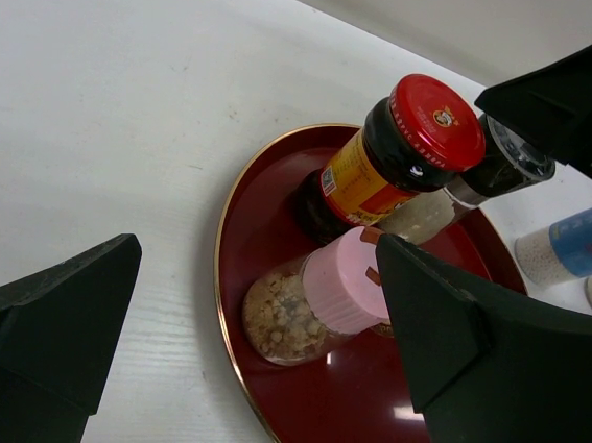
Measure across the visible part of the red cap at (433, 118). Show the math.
Physical size ≈ 6.3 cm
Endpoints: (398, 83), (477, 162)
Apparent size = √((477 - 398)² + (162 - 83)²) = 112 px
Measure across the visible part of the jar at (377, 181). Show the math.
Physical size ≈ 13.8 cm
Endpoints: (319, 241), (460, 99)
Apparent size = √((460 - 319)² + (241 - 99)²) = 200 px
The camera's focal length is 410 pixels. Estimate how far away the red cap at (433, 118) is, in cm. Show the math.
Distance = focal length × physical size / apparent size = 410 × 6.3 / 112 = 23.1 cm
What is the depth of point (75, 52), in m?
0.32
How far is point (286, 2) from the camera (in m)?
0.47
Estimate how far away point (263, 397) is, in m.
0.25
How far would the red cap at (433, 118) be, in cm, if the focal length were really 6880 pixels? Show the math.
Distance = focal length × physical size / apparent size = 6880 × 6.3 / 112 = 387.0 cm
